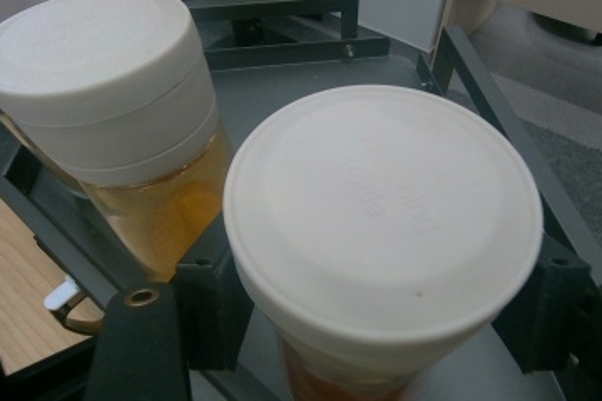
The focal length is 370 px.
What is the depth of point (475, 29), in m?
1.606
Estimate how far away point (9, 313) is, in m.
0.291
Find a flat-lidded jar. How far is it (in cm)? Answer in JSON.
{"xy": [94, 72], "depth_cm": 8.3}
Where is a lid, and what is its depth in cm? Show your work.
Pixel: (383, 208)
Edges: (226, 218), (540, 212)
Size in the image = √((540 - 226)² + (218 - 212)²) = 314 px
Actual size ≈ 5.5 cm
Distance from the camera = focal length × actual size / size in the image = 370 × 5.5 / 314 = 6.5 cm
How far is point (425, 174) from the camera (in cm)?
6.7
